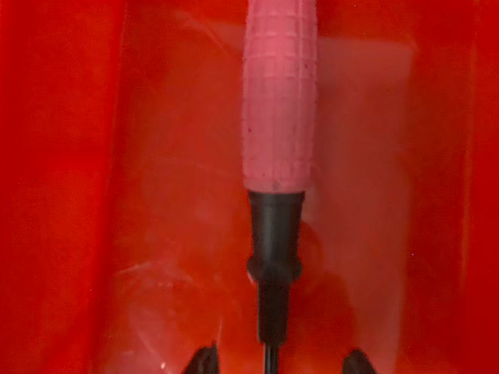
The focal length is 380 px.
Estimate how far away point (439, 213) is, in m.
0.129
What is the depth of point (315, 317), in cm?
12.5
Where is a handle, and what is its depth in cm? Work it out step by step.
Position in the image: (279, 35)
Edge pixels: (243, 85), (316, 85)
Apparent size = 316 - 243 = 73 px
Physical size ≈ 2.0 cm
Depth = focal length * physical size / apparent size = 380 * 2.0 / 73 = 10.4 cm
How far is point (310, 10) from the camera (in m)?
0.107
